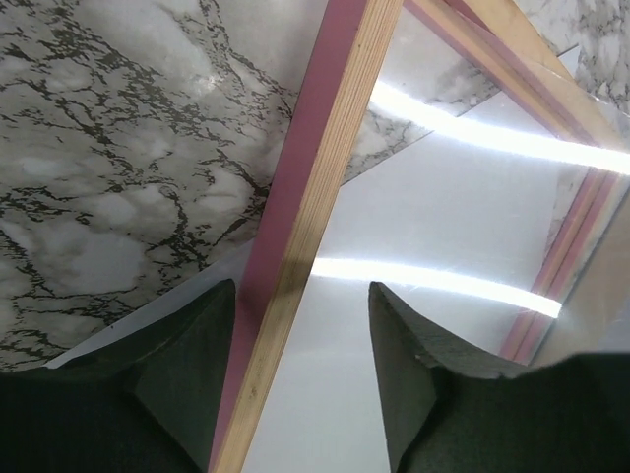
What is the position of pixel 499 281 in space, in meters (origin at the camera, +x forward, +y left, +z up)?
(0.301, -0.142, -0.031)

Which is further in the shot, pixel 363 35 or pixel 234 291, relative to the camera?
pixel 234 291

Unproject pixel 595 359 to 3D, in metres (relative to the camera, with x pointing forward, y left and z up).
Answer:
(0.034, -0.025, -0.010)

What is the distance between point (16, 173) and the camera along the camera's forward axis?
98 mm

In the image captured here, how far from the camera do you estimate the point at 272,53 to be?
0.127 meters

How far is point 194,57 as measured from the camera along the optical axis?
113 millimetres

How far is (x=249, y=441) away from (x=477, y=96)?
20.3cm

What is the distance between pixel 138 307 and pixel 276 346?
0.053 meters

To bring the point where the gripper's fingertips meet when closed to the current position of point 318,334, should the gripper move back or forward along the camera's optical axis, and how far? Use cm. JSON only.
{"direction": "forward", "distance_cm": 4.9}

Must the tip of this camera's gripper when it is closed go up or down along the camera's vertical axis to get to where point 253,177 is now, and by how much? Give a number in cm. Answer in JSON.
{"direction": "up", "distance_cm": 4.2}

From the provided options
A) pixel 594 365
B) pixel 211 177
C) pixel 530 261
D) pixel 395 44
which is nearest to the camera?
pixel 594 365

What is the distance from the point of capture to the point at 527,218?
288 mm

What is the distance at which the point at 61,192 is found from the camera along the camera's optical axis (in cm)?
10.6

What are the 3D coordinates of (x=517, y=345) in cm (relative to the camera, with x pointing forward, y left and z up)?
(36.8, -19.1, -10.0)

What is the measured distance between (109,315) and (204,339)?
0.043 meters

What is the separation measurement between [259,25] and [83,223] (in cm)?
8.1

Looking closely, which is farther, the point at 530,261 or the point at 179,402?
the point at 530,261

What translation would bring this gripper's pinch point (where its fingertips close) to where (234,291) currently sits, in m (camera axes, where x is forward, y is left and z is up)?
(0.001, 0.026, -0.001)

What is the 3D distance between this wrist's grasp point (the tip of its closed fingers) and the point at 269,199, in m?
0.037

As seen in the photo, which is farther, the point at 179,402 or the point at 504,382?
the point at 179,402

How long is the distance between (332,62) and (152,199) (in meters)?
0.074

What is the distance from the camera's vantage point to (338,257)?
185 mm

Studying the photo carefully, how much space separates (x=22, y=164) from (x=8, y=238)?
21mm

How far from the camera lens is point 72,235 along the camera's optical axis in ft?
0.366

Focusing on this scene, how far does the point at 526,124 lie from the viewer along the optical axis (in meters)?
0.240

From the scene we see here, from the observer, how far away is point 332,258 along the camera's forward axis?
18.3 centimetres

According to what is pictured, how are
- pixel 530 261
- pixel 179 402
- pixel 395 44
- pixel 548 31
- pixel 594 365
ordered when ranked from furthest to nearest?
1. pixel 530 261
2. pixel 548 31
3. pixel 395 44
4. pixel 179 402
5. pixel 594 365
